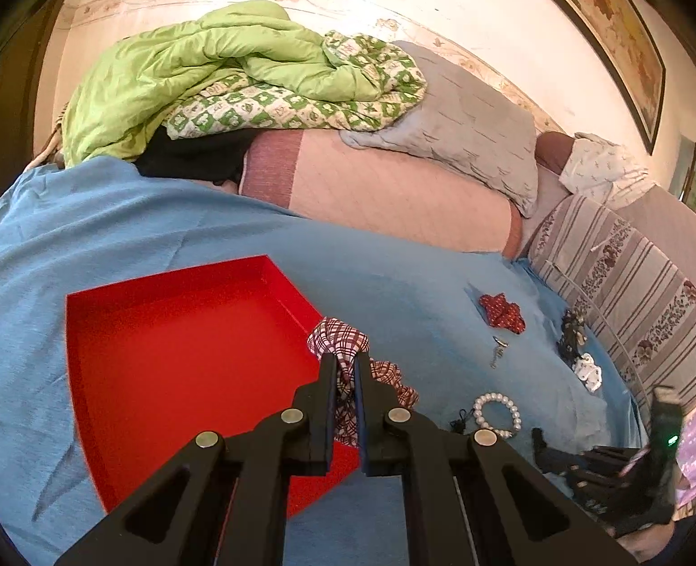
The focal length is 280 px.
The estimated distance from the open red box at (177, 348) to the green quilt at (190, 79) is 53.5 cm.
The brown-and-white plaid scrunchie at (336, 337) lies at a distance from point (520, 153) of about 87.9 cm.
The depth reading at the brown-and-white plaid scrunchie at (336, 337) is 13.8 cm.
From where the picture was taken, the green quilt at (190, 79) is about 38.0 cm away.
